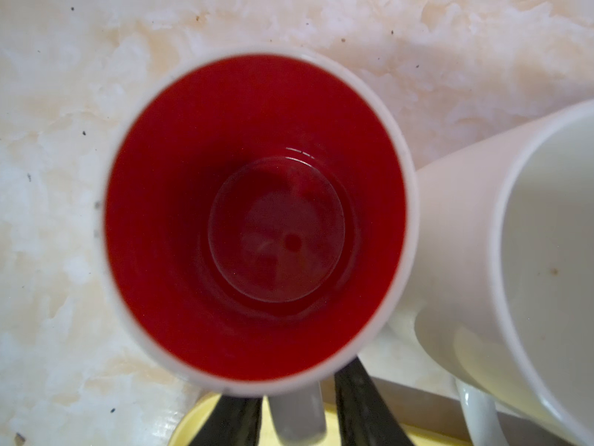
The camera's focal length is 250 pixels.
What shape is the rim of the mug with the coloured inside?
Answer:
Round, like a circle
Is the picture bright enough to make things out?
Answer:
Yes, the light is good enough to see the mugs and the marbled surface clearly.
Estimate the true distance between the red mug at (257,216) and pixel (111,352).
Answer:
Just about 105 mm.
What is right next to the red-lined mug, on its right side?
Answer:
A white mug is next to it on the right.
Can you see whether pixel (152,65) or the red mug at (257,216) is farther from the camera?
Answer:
Pixel (152,65), it's more distant.
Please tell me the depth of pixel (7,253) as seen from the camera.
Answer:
I'd say 142 mm.
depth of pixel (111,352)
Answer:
Maybe 138 mm.
